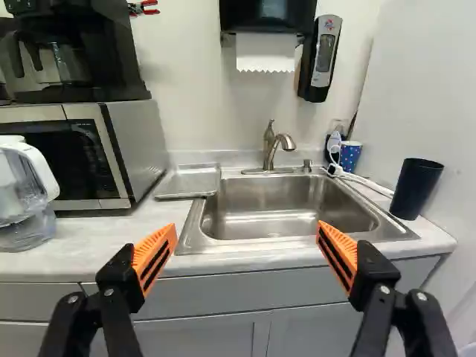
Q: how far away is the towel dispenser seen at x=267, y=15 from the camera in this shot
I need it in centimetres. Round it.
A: 52cm.
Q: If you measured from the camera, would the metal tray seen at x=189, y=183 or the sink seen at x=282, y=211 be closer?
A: The metal tray is in front.
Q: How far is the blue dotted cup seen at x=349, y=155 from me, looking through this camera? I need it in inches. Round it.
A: Looks like 31in.
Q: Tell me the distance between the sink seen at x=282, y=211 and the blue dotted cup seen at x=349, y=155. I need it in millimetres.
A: Estimated: 395mm.
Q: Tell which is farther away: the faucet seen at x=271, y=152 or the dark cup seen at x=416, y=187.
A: The faucet is further.
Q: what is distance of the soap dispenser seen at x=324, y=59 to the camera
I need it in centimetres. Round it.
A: Roughly 69cm from the viewpoint.
